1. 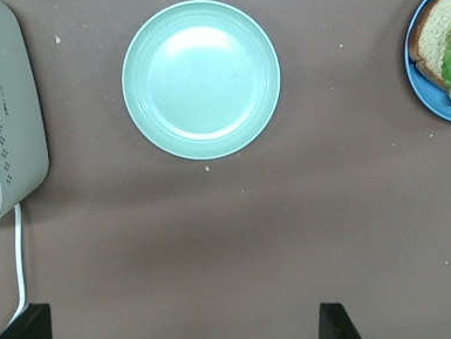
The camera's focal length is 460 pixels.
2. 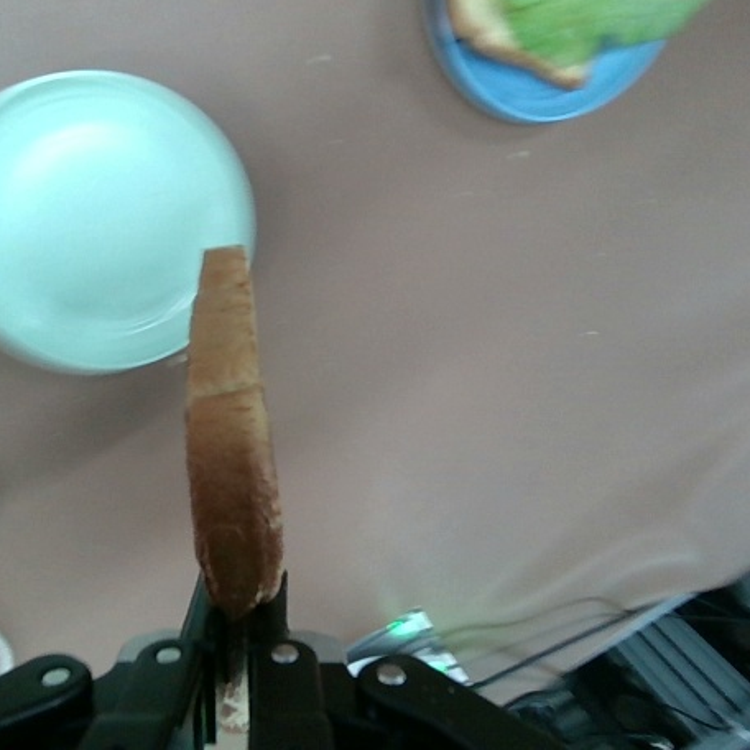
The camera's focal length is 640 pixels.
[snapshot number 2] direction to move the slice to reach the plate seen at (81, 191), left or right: left
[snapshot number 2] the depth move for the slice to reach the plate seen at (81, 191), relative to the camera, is farther
